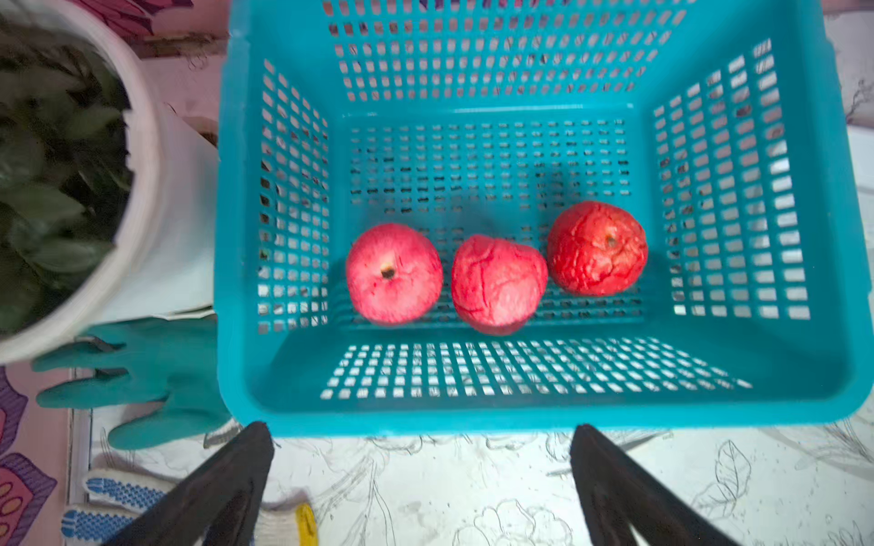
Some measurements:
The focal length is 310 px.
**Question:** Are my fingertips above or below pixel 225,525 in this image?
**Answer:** In the image, the fingertips are above pixel 225,525.

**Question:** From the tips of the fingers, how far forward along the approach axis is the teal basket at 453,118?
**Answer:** About 9.7 in along the axis.

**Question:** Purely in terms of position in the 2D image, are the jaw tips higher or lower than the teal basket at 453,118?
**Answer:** The jaw tips are lower in the 2D image.

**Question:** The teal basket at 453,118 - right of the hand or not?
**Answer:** Yep

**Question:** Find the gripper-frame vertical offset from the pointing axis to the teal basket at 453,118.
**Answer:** The gripper should go 3.0 in up.

